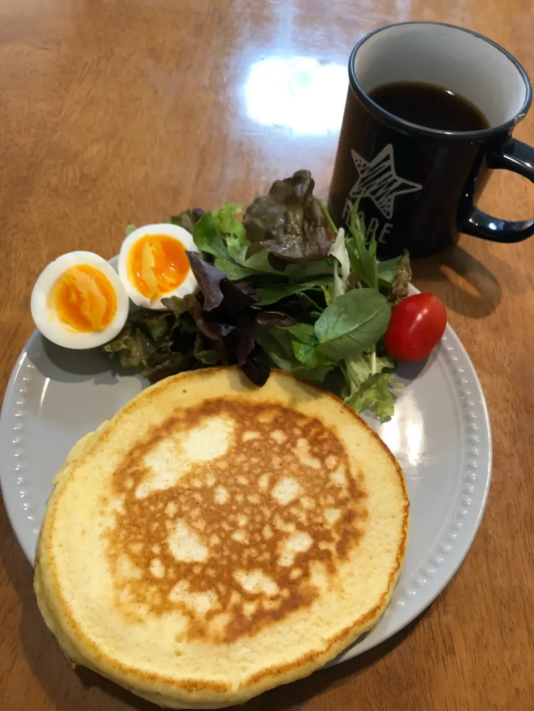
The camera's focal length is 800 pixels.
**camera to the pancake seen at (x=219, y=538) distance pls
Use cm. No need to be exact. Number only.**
31

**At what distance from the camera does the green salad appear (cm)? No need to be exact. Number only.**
37

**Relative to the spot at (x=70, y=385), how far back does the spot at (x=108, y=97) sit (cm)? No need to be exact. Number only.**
12

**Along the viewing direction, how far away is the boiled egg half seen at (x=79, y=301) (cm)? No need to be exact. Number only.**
35

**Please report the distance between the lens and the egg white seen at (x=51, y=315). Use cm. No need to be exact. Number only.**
35

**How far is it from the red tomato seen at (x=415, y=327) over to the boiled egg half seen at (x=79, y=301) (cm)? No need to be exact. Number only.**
15

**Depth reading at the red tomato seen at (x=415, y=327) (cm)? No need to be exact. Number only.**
36

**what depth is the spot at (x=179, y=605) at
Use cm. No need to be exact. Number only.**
30

